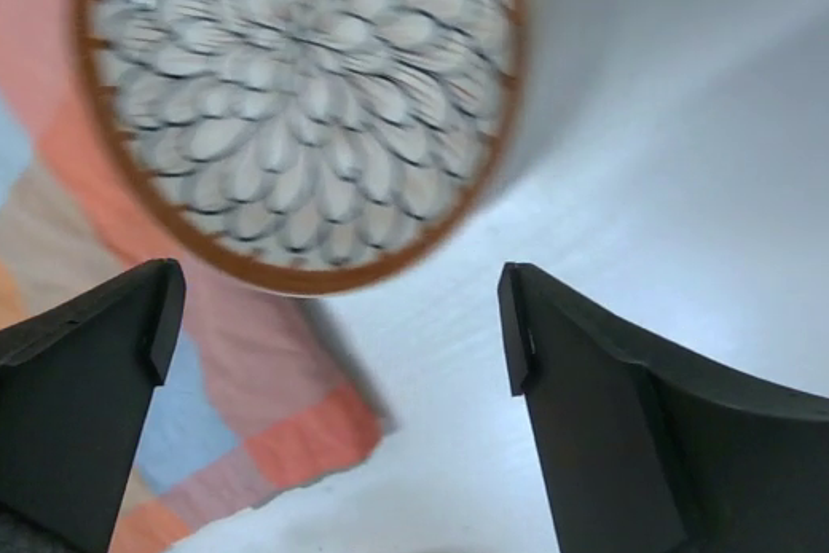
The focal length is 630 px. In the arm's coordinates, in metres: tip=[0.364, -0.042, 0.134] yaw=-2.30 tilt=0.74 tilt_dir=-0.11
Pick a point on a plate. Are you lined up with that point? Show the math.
Plate: at (302, 42)
Where the gripper would land if lowered straight down: (466, 187)
Offset right in the image ≈ -0.084 m
Offset up in the image ≈ 0.047 m
Image right, in the arm's axes = (cos(yaw), sin(yaw)) = (cos(-2.30), sin(-2.30)) = (-0.666, -0.746)
Image up, in the arm's axes = (-sin(yaw), cos(yaw)) = (0.746, -0.666)
Move = offset right * image right + offset up * image up = -0.084 * (-0.666, -0.746) + 0.047 * (0.746, -0.666) = (0.091, 0.031) m
Target = tip + move = (0.364, -0.042) + (0.091, 0.031) = (0.455, -0.011) m
Length of the move = sqrt(0.091^2 + 0.031^2) = 0.096 m
Lined up (within 0.02 m)? 0.096 >= 0.02, so no
